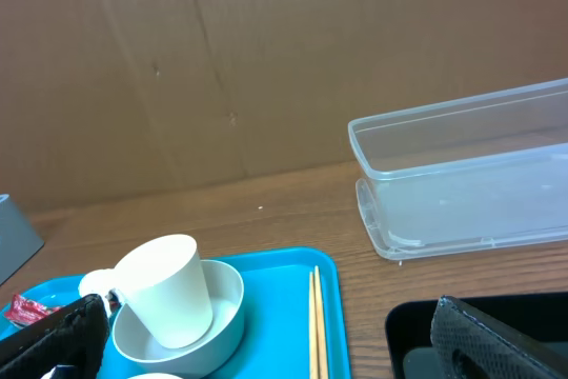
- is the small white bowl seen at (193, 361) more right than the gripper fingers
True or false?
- False.
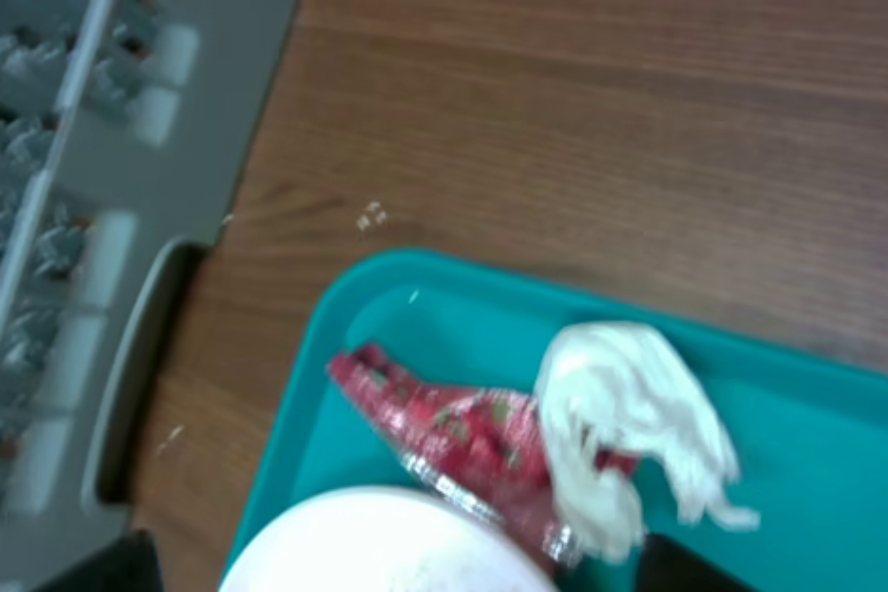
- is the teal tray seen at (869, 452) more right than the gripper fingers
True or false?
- True.
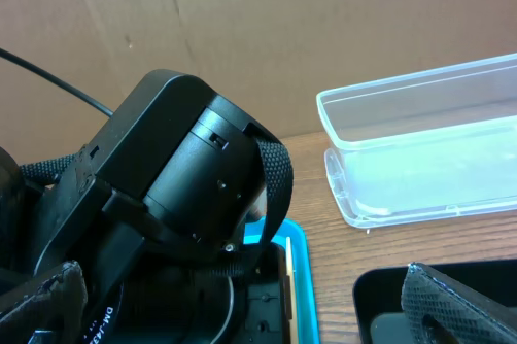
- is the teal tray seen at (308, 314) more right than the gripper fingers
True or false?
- True.
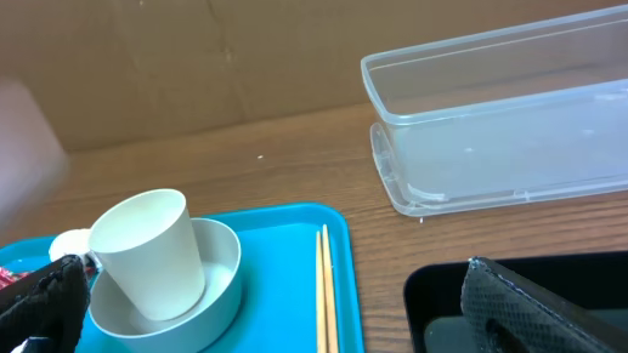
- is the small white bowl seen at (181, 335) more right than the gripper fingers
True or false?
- False.
